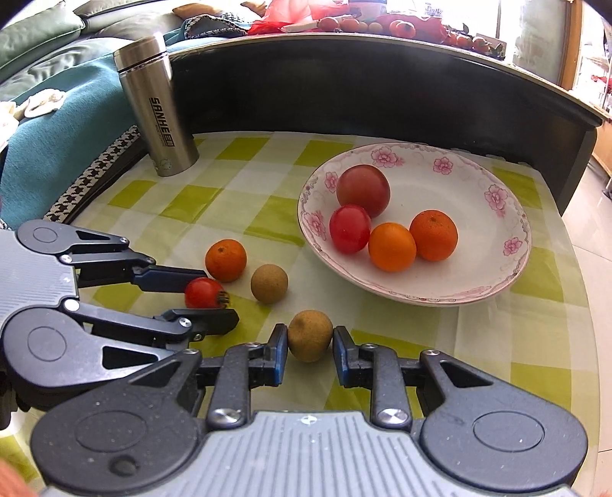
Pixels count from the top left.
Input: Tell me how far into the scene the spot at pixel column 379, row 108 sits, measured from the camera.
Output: 29.5 centimetres
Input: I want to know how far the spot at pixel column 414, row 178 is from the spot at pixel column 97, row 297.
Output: 32.2 centimetres
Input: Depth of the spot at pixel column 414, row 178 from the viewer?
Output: 25.4 centimetres
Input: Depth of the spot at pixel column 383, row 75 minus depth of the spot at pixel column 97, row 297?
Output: 4.7 centimetres
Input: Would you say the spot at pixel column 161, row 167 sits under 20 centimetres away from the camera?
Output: No
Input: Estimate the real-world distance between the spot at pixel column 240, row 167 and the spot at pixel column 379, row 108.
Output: 18.2 centimetres
